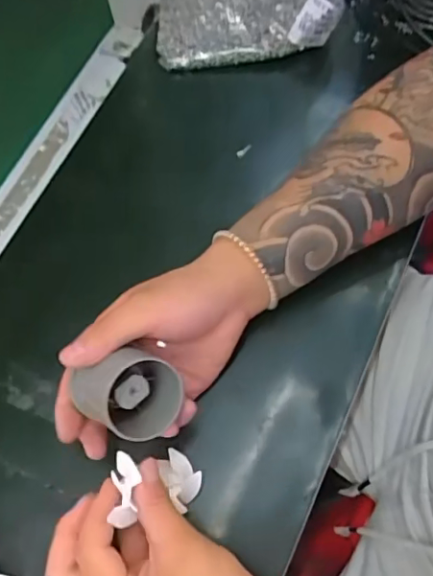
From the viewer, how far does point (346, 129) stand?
15.99 inches

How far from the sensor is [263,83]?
0.535m

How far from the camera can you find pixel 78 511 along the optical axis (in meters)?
0.299

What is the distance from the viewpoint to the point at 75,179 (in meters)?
0.487

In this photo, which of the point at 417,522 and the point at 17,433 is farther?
the point at 417,522

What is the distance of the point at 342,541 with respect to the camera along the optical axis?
2.003 ft

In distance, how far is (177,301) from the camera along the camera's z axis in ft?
1.111

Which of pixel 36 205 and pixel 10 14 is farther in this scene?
pixel 10 14

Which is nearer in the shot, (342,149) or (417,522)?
(342,149)

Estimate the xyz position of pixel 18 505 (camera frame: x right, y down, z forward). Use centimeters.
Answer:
(-13.9, 15.5, 36.6)

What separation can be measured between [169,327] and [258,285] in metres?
0.075

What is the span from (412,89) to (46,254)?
0.306m

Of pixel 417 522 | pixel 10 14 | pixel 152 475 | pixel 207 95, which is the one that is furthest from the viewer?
pixel 10 14

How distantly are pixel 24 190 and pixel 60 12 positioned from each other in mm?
250

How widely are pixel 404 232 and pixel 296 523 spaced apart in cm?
23.7

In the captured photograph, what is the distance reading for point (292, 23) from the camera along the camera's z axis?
538 millimetres

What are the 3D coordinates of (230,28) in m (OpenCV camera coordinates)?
(0.014, -0.232, 0.539)

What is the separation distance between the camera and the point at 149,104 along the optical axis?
20.85 inches

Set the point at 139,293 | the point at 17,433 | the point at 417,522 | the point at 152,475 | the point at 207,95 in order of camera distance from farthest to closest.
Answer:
the point at 207,95 > the point at 417,522 > the point at 17,433 > the point at 139,293 > the point at 152,475

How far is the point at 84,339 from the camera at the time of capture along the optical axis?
323mm

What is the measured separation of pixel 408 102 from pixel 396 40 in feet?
0.598

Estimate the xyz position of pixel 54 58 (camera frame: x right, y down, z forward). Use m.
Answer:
(-0.173, -0.239, 0.633)

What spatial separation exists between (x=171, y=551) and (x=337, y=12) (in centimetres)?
46.2
